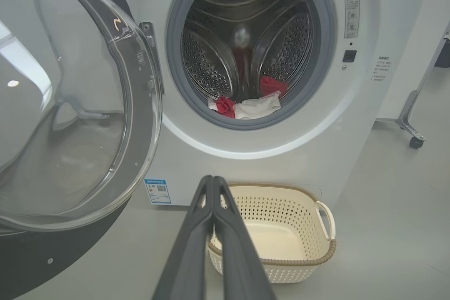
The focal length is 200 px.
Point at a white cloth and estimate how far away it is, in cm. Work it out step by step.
Pixel: (253, 108)
Endpoints: (235, 113), (279, 101)
Apparent size = sqrt((279 - 235)^2 + (113 - 101)^2) = 46 px
Physical size ≈ 10.7 cm
Distance = focal length * physical size / apparent size = 200 * 10.7 / 46 = 46.5 cm
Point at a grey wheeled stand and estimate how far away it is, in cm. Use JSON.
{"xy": [418, 140], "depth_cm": 92.7}
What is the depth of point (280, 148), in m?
0.534
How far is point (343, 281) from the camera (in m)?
0.542
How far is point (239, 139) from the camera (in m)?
0.533
